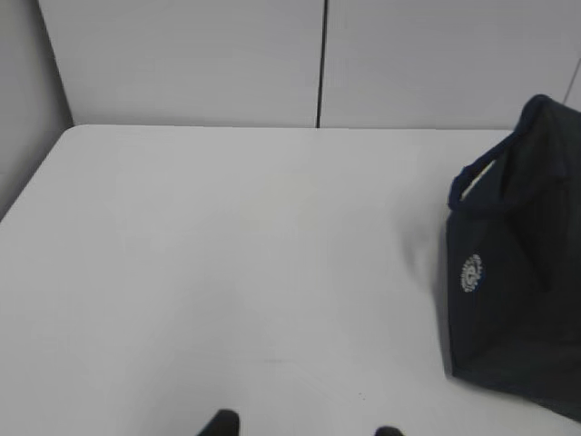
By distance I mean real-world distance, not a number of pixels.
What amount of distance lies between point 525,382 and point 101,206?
1.379 feet

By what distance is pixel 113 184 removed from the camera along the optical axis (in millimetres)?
501

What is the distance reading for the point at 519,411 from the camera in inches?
13.43

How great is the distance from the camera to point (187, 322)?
1.251 feet

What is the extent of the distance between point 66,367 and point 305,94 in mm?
413

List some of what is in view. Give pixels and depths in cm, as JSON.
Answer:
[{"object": "white logo", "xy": [471, 272], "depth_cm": 34.5}]

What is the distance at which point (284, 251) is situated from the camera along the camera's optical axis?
44.1cm

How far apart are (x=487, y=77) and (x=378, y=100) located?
0.464ft

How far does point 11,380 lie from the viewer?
0.343 metres

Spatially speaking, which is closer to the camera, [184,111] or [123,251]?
[123,251]

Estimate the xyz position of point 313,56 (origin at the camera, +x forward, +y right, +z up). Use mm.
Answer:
(558, 25, 185)

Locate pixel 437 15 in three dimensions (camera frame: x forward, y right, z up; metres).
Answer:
(0.526, 0.168, 0.222)

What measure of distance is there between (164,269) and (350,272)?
0.578 feet

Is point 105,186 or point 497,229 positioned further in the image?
point 105,186

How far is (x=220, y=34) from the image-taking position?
53.4 centimetres

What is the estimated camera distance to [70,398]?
335 mm

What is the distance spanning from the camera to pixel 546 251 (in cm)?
27.9

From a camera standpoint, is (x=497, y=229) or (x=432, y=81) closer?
(x=497, y=229)
